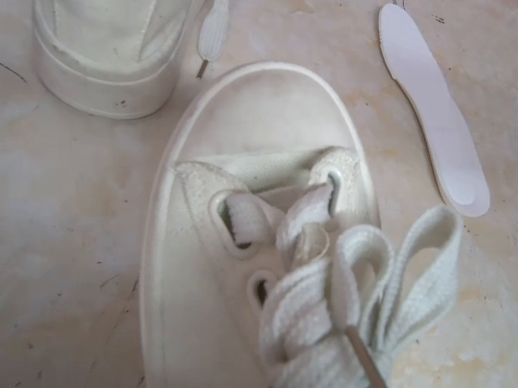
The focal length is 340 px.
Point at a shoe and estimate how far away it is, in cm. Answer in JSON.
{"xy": [118, 2], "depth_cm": 16.3}
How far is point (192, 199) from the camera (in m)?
0.115
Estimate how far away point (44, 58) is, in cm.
18.7
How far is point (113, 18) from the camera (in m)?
0.167
